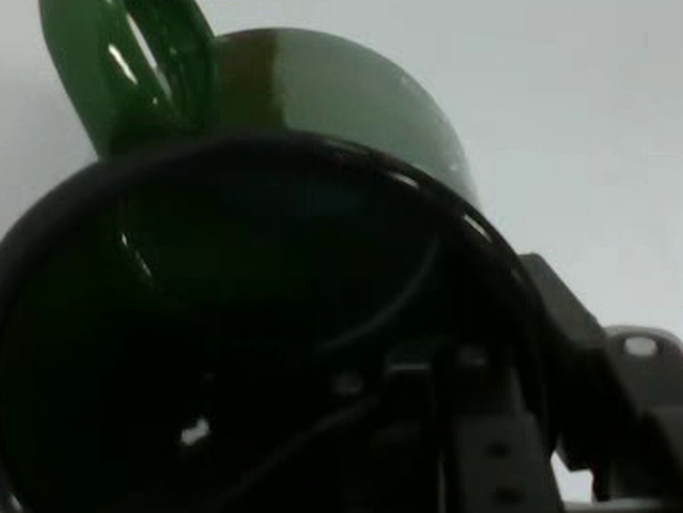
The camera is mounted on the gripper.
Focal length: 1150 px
distance from camera to pixel x=536, y=10?
1: 39.5 centimeters
2: 69.1 centimeters
Answer:
1
Camera-to-pixel x=8, y=41 range?
1: 39.8 centimeters
2: 57.2 centimeters
Answer:
1
Is pixel x=548, y=253 less than 30 centimeters away from where the picture was taken?
1: Yes
2: No
Answer:
2
Camera-to-pixel x=452, y=4 range?
1: 39.6 centimeters
2: 20.9 centimeters
Answer:
1
What is the distance between pixel x=452, y=4 and pixel x=536, y=10, measured point to point?
1: 4.5 centimeters
2: 2.9 centimeters
Answer:
2
I need the actual distance from pixel x=548, y=253 to pixel x=557, y=175, not the on-screen one.
1: 5.0 centimeters
2: 1.4 centimeters
3: 2.7 centimeters
4: 0.8 centimeters
Answer:
3
What is the depth value of pixel x=557, y=175?
1: 57.3 centimeters
2: 26.9 centimeters
3: 39.3 centimeters
4: 18.5 centimeters
Answer:
3
If I'm looking through this camera, how far away is pixel x=35, y=102?
1: 74.0 centimeters
2: 39.7 centimeters
Answer:
2
